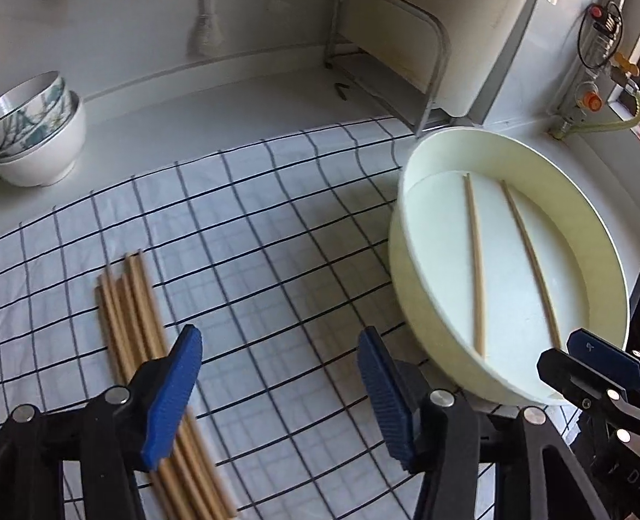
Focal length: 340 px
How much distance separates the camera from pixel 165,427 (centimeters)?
roughly 6.9cm
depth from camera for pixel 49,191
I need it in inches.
roughly 11.7in
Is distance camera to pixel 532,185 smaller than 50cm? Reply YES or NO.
YES
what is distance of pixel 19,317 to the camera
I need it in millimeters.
roughly 218mm
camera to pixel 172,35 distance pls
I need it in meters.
roughly 0.336m
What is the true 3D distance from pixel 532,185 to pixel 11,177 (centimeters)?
roughly 60.7cm
